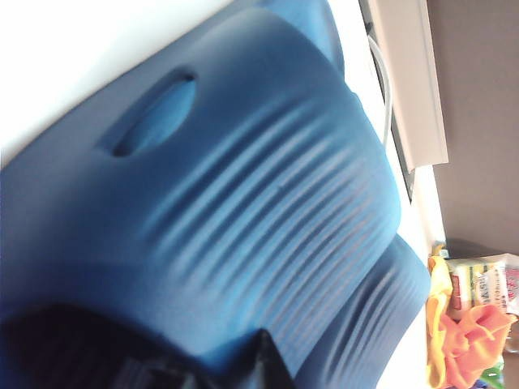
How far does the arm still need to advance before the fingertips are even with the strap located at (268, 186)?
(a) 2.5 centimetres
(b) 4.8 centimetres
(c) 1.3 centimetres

(a)

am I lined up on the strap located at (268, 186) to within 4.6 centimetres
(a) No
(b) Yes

(b)

